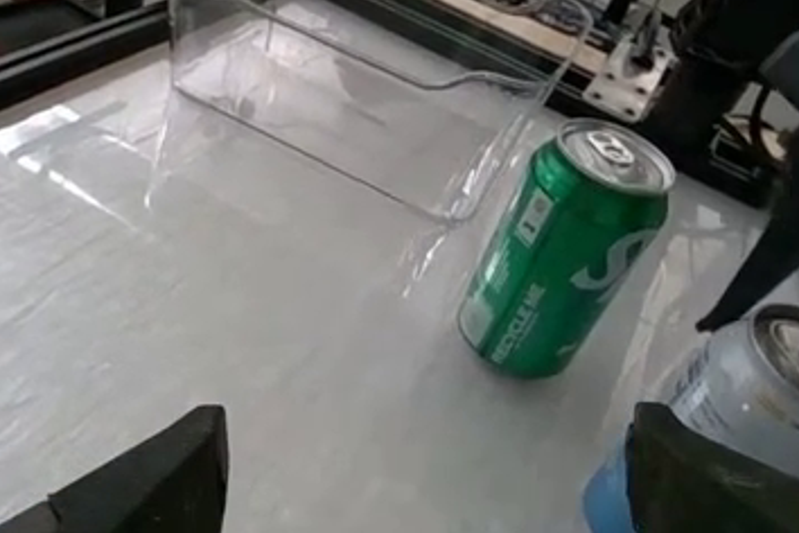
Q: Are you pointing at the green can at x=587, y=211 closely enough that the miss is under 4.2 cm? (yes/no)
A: no
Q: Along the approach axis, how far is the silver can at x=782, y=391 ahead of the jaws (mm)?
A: 121
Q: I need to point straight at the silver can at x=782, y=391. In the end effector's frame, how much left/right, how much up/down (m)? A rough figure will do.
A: right by 0.13, then down by 0.05
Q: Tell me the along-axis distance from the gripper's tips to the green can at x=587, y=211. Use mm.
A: 213
